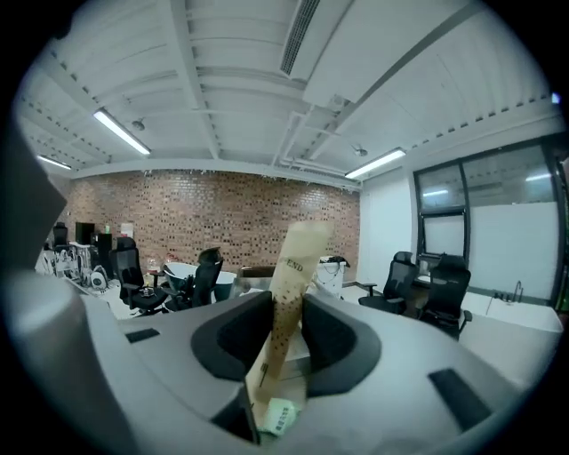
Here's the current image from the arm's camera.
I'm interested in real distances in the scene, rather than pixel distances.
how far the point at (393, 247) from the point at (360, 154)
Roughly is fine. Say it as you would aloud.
One hundred eighty-six centimetres.
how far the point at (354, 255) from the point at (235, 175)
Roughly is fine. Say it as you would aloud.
Three hundred twenty-four centimetres.
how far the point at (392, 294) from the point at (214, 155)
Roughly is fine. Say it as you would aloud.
Three hundred seventy centimetres.
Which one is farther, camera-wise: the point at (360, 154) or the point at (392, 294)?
The point at (360, 154).
